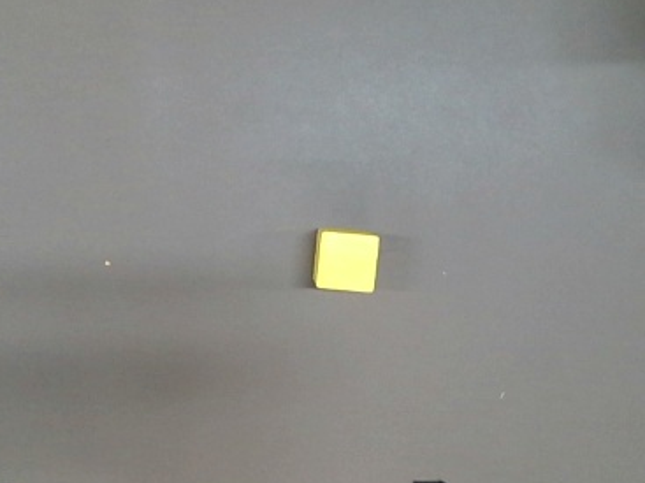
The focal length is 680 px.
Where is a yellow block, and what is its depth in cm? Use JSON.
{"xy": [345, 253], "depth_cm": 58.0}
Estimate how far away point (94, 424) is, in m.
0.655
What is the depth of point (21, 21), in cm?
61.3
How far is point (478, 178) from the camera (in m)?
0.618
